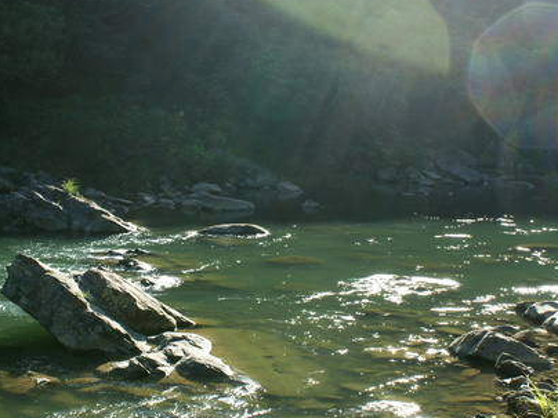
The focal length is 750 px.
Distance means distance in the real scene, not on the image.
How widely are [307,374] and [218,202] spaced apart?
2013 centimetres

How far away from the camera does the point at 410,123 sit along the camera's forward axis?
181 ft

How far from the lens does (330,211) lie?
28.4 meters

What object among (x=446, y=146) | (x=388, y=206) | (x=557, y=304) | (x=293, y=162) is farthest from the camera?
(x=446, y=146)

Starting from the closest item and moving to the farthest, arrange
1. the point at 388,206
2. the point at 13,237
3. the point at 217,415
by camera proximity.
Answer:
the point at 217,415, the point at 13,237, the point at 388,206

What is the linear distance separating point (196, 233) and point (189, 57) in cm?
2519

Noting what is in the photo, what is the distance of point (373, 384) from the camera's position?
27.9 ft

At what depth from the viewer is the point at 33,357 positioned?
8.87 metres

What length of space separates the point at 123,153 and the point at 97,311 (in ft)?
84.1

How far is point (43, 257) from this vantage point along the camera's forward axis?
16342 mm

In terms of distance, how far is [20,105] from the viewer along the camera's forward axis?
35583mm

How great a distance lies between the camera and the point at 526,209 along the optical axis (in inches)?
1220

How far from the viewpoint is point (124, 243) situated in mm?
19044

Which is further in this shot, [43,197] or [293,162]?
[293,162]

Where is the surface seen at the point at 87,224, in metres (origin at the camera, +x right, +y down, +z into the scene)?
(-5.63, 0.44, 21.60)

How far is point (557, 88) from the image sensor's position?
63297mm

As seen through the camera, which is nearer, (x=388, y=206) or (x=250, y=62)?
(x=388, y=206)

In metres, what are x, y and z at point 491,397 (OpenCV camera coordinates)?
(2.24, 2.01, 8.07)

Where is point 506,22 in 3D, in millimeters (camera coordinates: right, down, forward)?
(18708, -15406, 64049)

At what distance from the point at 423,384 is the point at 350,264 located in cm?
817

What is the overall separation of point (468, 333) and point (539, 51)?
5732 cm

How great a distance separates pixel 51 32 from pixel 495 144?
3535 cm

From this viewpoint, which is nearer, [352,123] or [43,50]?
[43,50]
